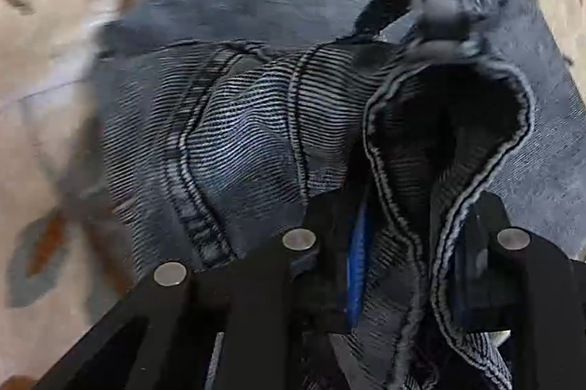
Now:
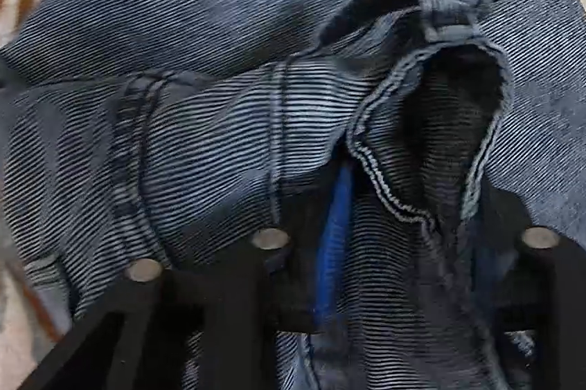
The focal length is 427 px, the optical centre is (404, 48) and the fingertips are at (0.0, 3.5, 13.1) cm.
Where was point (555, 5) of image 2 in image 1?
[533, 28]
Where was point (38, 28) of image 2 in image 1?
[162, 5]
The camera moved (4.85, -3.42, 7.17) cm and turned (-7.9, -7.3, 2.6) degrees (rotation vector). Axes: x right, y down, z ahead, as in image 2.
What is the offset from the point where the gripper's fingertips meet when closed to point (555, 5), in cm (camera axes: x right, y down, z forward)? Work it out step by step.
In image 1: (533, 28)
Lens distortion: small
With the camera's turn undone = (533, 28) rotated by (7.9, 7.3, -2.6) degrees = (596, -42)
Shift in y = -42 - 5 = -47 px
Pixels from centre = -42 - 48 = -90 px
Depth = (focal length * move down - pixels from centre * move ahead) / shift = (427 * (-3.42) - (-90) * 7.17) / (-47) = (-1460.34 - (-645.3)) / (-47) = -815.04 / (-47) = 17.3 cm
Right of the camera ≈ 6.4 cm
Down from the camera ≈ -1.8 cm
Offset = (right, down, depth) - fingertips = (6.4, -1.8, 17.3) - (0.0, 3.5, 13.1) = (6.4, -5.3, 4.2) cm
Between the fingers? no
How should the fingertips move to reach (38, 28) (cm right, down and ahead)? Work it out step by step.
In image 1: (162, 5)
Lens distortion: too large to triangulate
Depth ≈ 11.9 cm
Right of the camera ≈ -14.1 cm
Down from the camera ≈ -0.8 cm
Offset = (right, down, depth) - fingertips = (-14.1, -0.8, 11.9) - (0.0, 3.5, 13.1) = (-14.1, -4.3, -1.2) cm
Between the fingers? no
